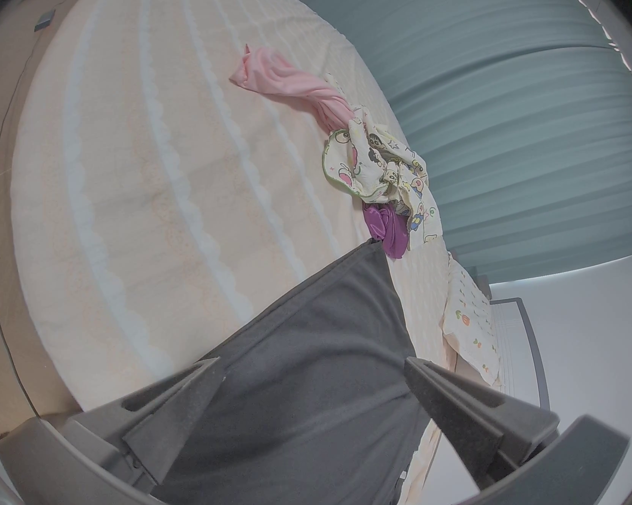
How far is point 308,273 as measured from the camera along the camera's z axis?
21.8 cm

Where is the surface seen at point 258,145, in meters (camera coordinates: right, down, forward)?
(-0.065, -0.122, 0.205)

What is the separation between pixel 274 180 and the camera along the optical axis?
212 millimetres

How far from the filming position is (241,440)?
0.372 feet

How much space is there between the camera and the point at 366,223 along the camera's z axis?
343 mm

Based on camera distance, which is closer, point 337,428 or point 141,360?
point 141,360

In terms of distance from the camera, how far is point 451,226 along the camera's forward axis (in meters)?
1.385

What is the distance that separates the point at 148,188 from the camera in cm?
11.7

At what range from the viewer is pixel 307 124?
0.284 m

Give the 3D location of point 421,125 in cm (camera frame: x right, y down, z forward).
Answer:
(77.8, -95.4, 121.9)

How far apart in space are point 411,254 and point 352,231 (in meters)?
0.294

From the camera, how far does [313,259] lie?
229 millimetres

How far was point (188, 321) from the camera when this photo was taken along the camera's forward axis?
0.120 m

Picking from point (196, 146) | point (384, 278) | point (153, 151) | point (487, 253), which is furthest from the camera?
point (487, 253)

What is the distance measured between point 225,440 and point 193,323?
0.099m

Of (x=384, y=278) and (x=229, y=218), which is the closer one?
(x=229, y=218)

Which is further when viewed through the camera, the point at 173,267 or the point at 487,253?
the point at 487,253

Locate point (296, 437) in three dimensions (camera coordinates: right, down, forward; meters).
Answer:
(-0.018, 0.184, 0.147)

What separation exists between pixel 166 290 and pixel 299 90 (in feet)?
1.009

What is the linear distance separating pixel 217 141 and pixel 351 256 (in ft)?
0.705

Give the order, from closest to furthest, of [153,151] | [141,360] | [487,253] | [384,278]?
[141,360] < [153,151] < [384,278] < [487,253]

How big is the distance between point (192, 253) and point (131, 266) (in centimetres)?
4.5

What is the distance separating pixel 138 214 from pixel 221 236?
6.8cm
